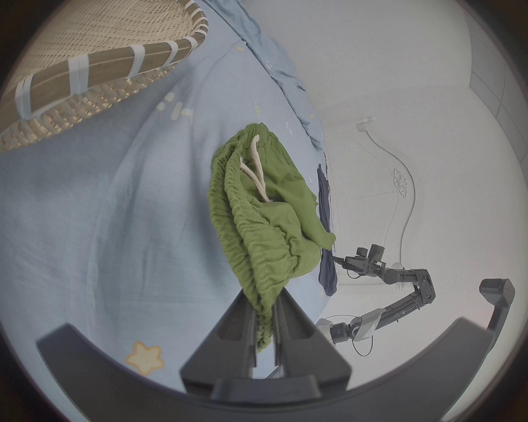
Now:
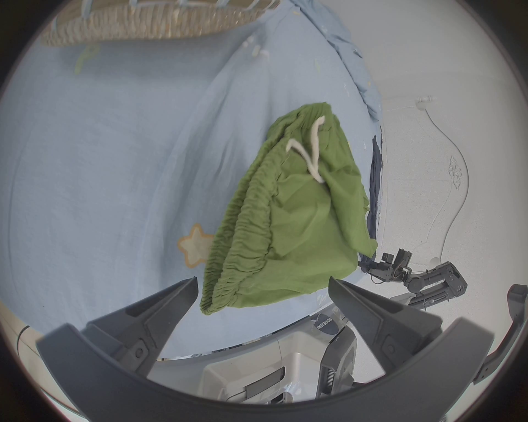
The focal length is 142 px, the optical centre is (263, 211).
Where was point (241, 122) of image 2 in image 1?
[157, 218]
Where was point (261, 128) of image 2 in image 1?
[185, 215]
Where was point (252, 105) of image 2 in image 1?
[171, 189]
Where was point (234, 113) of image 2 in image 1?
[148, 208]
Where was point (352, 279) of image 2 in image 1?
[320, 307]
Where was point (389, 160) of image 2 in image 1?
[335, 183]
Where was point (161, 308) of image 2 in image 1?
on the gripper
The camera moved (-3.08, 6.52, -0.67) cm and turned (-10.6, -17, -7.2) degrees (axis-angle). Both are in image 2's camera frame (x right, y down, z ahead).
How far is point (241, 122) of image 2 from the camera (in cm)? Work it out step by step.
Same point in image 1: (157, 218)
Lens distortion: too large to triangulate
Depth by eye ≈ 12.9 cm
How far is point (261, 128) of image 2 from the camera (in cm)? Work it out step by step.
Same point in image 1: (185, 215)
Lens distortion: too large to triangulate
Depth by eye ≈ 14.6 cm
